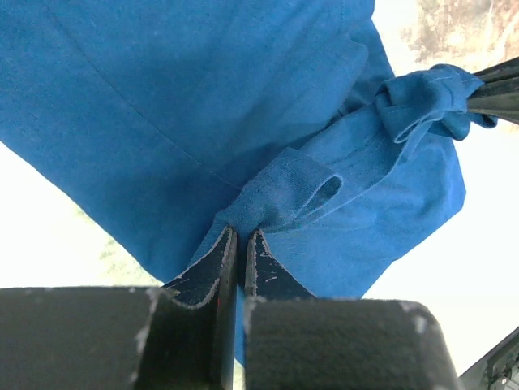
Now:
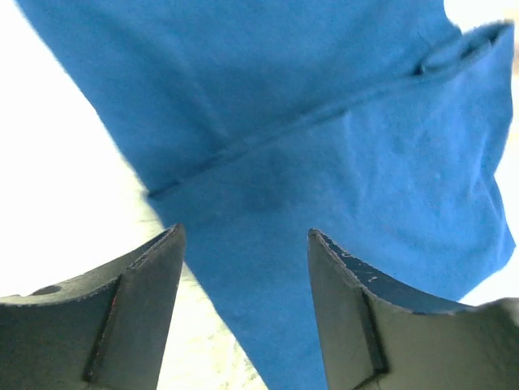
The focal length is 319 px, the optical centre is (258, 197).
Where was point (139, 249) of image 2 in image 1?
on the gripper
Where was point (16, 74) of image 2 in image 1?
out of view
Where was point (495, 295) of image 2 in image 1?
[452, 231]
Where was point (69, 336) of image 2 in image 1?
on the gripper
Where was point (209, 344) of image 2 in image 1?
hidden
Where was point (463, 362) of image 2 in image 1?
on the gripper
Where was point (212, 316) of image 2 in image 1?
hidden
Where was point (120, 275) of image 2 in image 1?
on the gripper
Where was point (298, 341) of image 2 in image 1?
hidden
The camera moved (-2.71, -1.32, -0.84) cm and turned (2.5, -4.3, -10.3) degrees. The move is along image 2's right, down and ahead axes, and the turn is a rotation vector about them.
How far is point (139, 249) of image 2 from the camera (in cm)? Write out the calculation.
Same point in image 1: it moves with the camera, so can't triangulate
Estimated depth ≈ 11.1 cm
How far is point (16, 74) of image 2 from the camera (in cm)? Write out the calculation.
Same point in image 1: out of view, so can't triangulate
Estimated depth ≈ 15.6 cm
